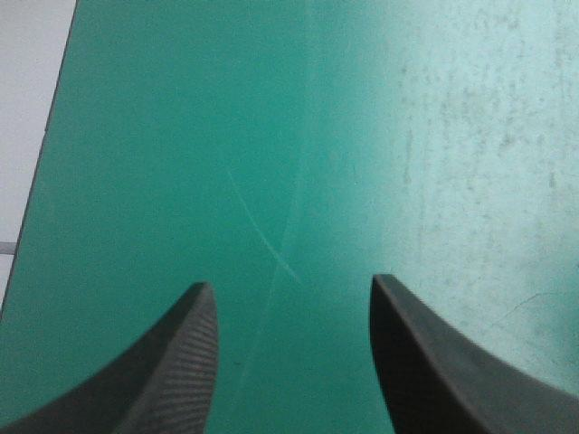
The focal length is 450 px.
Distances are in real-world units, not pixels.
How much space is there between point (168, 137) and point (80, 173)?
0.070 m

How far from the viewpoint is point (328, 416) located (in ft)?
0.832

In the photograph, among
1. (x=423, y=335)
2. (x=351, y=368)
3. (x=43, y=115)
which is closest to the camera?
(x=423, y=335)

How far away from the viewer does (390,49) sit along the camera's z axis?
11.82 inches

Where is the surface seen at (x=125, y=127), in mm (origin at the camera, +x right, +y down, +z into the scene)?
(-117, -49, 326)

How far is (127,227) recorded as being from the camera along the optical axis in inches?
12.08

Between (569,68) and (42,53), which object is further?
(42,53)

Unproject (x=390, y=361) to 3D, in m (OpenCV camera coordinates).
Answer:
(0.023, 0.037, 0.100)

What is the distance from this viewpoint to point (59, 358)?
0.294 m

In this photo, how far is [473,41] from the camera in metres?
0.290

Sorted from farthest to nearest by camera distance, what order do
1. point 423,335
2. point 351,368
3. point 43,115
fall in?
1. point 43,115
2. point 351,368
3. point 423,335

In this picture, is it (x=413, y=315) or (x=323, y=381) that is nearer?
(x=413, y=315)

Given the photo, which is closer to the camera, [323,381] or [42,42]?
[323,381]

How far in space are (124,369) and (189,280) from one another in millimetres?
214

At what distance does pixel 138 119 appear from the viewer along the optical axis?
0.326 metres

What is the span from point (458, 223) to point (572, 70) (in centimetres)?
11.8

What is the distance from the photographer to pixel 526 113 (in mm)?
273

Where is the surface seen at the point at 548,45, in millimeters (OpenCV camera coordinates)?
(163, -93, 280)

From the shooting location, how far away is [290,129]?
0.986 ft

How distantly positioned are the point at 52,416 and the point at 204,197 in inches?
9.40

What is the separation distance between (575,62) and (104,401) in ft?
1.017

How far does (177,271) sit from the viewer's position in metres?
0.292

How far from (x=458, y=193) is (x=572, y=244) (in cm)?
6.5
